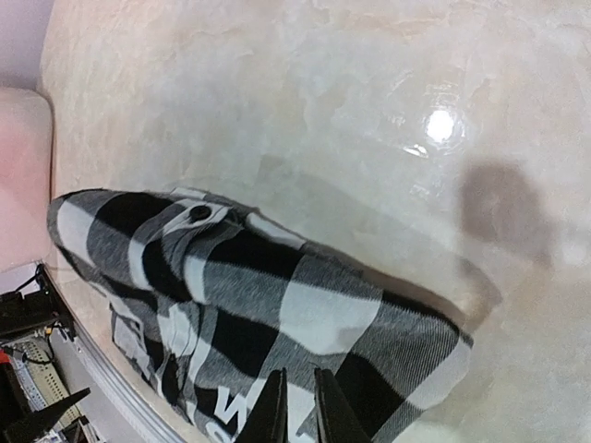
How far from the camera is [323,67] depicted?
0.523 feet

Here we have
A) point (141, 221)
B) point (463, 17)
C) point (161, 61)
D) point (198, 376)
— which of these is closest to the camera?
point (463, 17)

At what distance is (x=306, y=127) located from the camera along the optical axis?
171 millimetres

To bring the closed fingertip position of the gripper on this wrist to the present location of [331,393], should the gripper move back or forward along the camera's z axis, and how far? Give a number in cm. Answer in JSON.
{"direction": "back", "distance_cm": 1.8}

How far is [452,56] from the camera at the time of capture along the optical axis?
125mm

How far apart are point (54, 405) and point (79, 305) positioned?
31.2cm

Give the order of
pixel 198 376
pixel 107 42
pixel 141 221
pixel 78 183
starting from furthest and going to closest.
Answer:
1. pixel 78 183
2. pixel 107 42
3. pixel 198 376
4. pixel 141 221

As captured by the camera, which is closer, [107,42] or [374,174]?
[374,174]

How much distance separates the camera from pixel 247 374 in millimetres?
166

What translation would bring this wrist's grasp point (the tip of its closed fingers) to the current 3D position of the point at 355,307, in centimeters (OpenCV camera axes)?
(2.4, -1.6, 3.6)

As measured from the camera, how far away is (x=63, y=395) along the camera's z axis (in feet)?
2.181

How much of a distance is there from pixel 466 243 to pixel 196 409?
0.711 ft

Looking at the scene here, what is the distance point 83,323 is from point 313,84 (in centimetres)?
52.0

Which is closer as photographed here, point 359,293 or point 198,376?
point 359,293

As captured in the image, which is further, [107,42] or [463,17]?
[107,42]

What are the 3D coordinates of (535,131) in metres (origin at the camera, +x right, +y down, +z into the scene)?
(0.109, -0.041, 0.112)

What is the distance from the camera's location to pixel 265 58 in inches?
6.94

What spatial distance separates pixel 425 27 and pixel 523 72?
2.09 inches

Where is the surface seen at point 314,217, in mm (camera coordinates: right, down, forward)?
(10, -2, 178)

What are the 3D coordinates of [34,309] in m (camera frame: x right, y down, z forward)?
(-0.510, 0.173, 0.447)

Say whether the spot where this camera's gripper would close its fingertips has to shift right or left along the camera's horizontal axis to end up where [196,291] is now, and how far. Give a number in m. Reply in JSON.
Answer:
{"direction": "left", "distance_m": 0.050}

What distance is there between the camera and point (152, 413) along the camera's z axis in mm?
355

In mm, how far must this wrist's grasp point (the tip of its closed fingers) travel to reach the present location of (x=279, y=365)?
67

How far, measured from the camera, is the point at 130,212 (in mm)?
166

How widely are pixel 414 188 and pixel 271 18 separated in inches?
5.28

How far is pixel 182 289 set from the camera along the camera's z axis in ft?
0.489

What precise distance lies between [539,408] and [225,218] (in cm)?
21.7
